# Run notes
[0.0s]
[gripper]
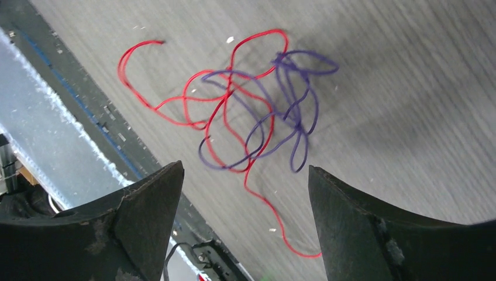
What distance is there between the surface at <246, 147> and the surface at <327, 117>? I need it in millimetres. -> approx. 80 millimeters
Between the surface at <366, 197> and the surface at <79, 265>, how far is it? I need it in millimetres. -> approx. 93 millimeters
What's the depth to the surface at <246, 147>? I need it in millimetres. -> approx. 225 millimeters
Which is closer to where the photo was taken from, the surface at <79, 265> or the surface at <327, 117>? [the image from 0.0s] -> the surface at <79, 265>
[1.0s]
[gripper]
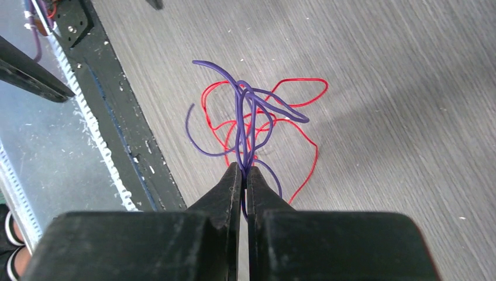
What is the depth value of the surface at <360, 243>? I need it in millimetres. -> approx. 32 millimeters
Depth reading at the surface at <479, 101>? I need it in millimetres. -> approx. 192 millimeters
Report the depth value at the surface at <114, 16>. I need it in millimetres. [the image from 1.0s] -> approx. 350 millimeters
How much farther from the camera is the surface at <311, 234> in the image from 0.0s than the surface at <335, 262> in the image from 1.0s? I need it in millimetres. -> 204 millimeters
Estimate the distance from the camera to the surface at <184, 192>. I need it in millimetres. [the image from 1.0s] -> approx. 353 millimeters
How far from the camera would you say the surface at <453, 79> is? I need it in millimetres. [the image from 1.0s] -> approx. 197 millimeters
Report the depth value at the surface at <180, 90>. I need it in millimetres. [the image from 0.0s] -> approx. 234 millimeters
